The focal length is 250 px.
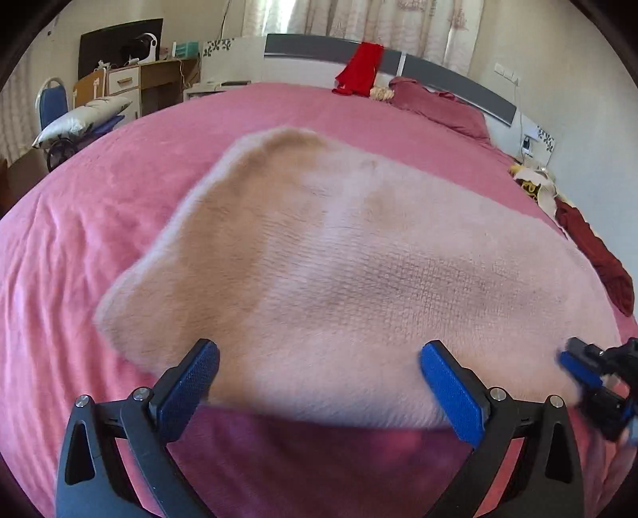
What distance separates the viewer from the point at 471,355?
0.123 metres

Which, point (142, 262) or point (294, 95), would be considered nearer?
point (142, 262)

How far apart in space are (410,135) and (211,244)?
42.3cm

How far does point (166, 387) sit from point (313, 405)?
65mm

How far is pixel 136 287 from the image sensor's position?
10.5 cm

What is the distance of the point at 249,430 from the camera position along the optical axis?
0.321 ft

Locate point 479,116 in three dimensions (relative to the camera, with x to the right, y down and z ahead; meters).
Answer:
(1.013, -0.971, 1.063)

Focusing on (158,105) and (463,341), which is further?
(158,105)

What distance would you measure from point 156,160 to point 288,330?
0.221 meters

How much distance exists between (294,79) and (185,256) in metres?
1.664

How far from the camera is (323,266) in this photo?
5.56 inches

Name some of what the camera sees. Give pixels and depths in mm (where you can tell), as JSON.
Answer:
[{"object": "pink bed", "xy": [80, 247]}, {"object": "sweater", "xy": [339, 279], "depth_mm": 138}]

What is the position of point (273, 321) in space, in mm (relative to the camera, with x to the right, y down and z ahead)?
(-23, 26, 124)

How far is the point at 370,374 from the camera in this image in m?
0.111

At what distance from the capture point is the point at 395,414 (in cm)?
10.1

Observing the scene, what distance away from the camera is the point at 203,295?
0.399 feet

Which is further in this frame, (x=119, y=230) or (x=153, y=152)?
(x=153, y=152)

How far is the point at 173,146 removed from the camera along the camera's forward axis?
221 mm
